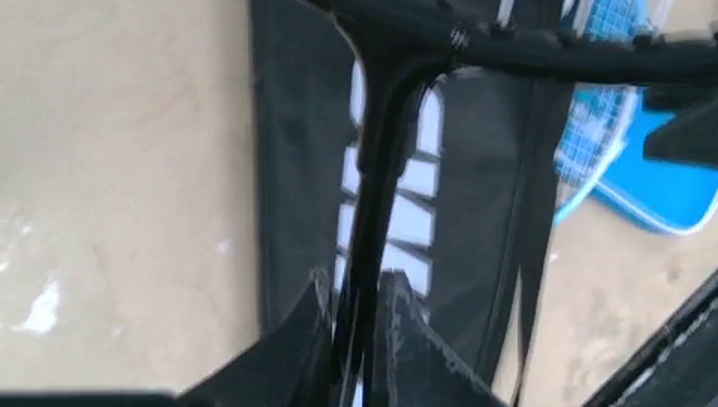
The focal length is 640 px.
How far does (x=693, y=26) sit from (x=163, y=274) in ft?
1.323

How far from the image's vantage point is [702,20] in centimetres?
45.7

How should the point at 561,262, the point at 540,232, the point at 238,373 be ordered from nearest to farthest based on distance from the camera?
the point at 238,373 < the point at 540,232 < the point at 561,262

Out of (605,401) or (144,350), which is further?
(605,401)

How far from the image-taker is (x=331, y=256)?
0.327m

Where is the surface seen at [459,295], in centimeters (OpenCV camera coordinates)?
(5.4, 4.9, 34.2)

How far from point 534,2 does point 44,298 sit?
0.975ft

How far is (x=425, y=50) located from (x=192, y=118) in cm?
25.3

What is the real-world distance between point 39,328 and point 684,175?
1.308ft

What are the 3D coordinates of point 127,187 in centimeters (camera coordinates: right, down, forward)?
(-11.3, -0.8, 32.4)

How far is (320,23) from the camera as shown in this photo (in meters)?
0.325

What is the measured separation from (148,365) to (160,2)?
182 mm

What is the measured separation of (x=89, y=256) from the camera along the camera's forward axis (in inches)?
12.56

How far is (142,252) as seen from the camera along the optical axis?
327 mm

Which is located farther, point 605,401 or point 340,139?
point 605,401

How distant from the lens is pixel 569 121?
0.401m

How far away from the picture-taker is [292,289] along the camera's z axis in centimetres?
32.5

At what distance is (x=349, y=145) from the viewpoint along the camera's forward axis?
0.331 metres

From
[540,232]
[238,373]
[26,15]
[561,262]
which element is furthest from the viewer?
[561,262]

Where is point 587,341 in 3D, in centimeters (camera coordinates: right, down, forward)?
(15.4, 9.3, 42.6)

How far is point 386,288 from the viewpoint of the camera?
12.8 centimetres

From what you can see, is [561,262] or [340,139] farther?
[561,262]

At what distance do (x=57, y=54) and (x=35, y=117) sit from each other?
0.032 m
